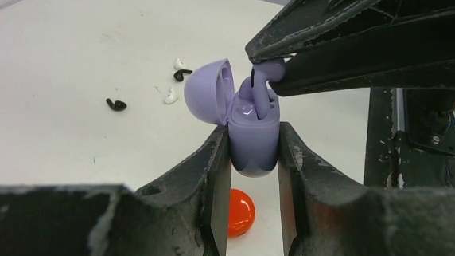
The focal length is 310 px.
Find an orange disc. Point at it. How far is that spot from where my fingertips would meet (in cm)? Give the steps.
Where the fingertips would meet: pixel (254, 128), depth: about 14.9 cm
Orange disc: pixel (239, 210), depth: about 31.0 cm
Ahead = object depth - fingertip depth = 31.0 - 14.9 = 16.1 cm
Right of the fingertips: about -1.8 cm
Down from the fingertips: about 10.3 cm
Distance = sqrt(ahead^2 + right^2 + down^2) = sqrt(16.1^2 + (-1.8)^2 + 10.3^2) = 19.2 cm
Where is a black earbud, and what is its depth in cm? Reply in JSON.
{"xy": [116, 105], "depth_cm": 41.9}
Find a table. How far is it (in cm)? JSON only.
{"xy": [79, 25], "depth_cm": 57.2}
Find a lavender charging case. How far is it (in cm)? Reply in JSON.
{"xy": [250, 132], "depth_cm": 11.3}
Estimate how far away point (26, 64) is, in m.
0.47
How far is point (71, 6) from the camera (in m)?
0.62
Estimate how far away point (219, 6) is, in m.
0.68
